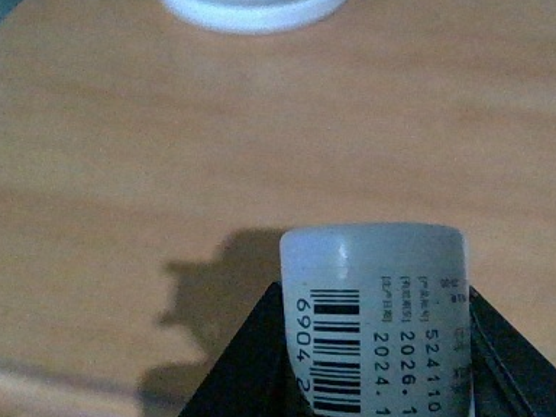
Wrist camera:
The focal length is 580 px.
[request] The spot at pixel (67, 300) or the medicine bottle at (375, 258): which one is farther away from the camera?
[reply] spot at pixel (67, 300)
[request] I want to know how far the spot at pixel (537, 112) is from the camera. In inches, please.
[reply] 11.0
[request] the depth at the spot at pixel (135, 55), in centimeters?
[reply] 31.6
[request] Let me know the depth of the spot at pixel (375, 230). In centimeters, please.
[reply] 8.2
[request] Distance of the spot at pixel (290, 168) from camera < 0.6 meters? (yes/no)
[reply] yes
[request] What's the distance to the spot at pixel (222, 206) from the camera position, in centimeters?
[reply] 24.8
